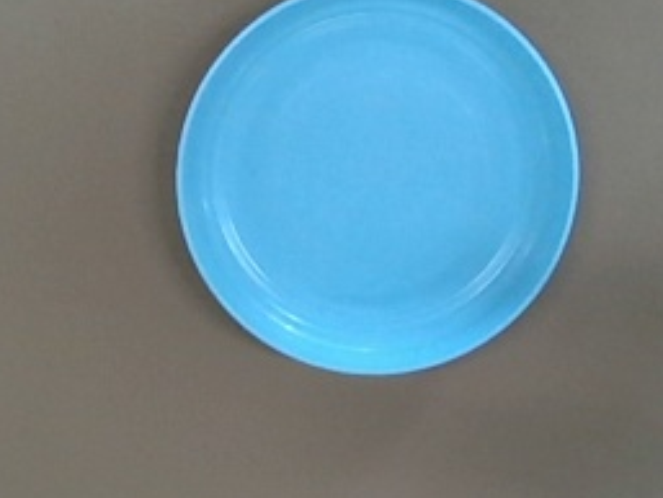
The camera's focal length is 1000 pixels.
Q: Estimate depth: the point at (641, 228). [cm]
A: 52.9 cm
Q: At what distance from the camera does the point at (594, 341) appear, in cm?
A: 54.2 cm
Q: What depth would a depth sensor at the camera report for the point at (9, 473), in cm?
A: 54.7 cm
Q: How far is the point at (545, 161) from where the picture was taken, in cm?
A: 50.6 cm
